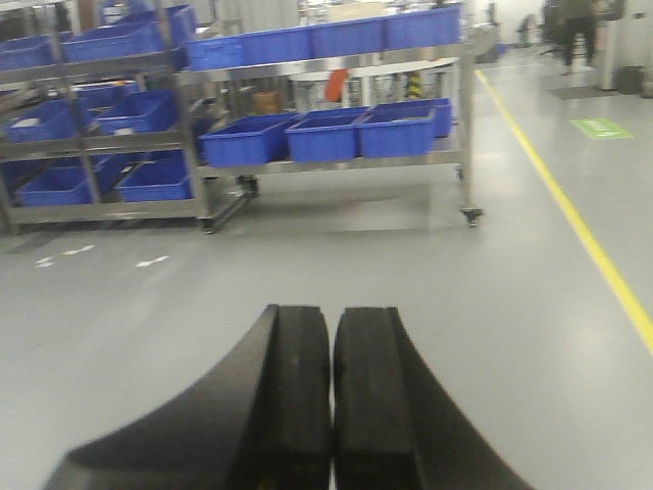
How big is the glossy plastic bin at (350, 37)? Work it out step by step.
True size ~ 31.6 cm
Edge pixels: (312, 42), (382, 34)
Size in the image = sqrt((382 - 312)**2 + (42 - 34)**2) = 70 px
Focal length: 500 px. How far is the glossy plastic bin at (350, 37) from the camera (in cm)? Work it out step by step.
Distance from the camera = focal length * true size / size in the image = 500 * 31.6 / 70 = 225.7 cm
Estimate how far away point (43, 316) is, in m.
2.213
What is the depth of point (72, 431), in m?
1.540
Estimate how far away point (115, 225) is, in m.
3.195
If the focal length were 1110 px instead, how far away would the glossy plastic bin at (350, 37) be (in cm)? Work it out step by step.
Distance from the camera = focal length * true size / size in the image = 1110 * 31.6 / 70 = 501.1 cm
